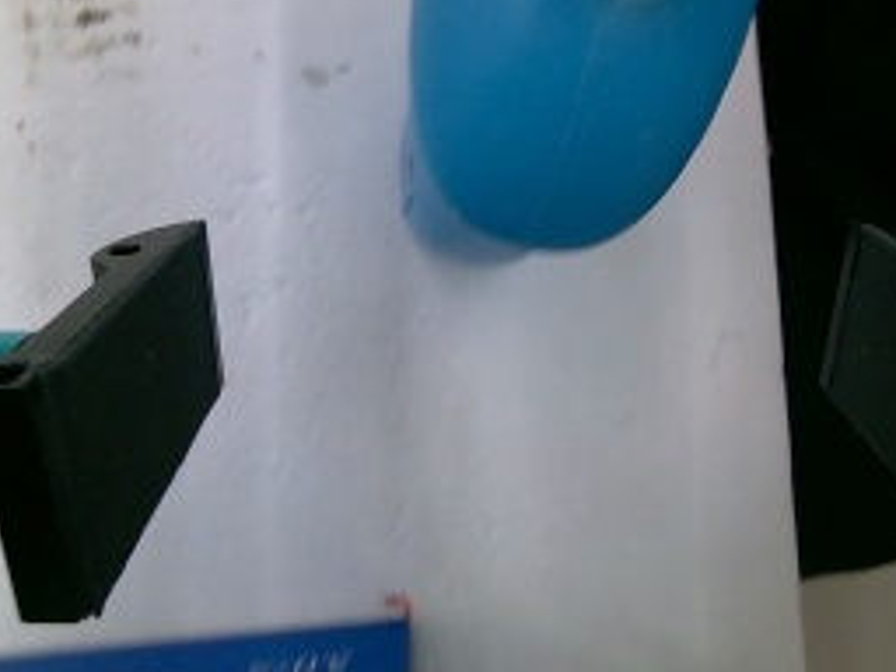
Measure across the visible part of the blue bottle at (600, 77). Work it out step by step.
Physical size ≈ 4.7 cm
Endpoints: (416, 24), (712, 109)
Size in the image = √((712 − 416)² + (109 − 24)²) = 308 px
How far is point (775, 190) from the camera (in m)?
0.366
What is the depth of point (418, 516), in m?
0.266
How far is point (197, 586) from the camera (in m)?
0.259
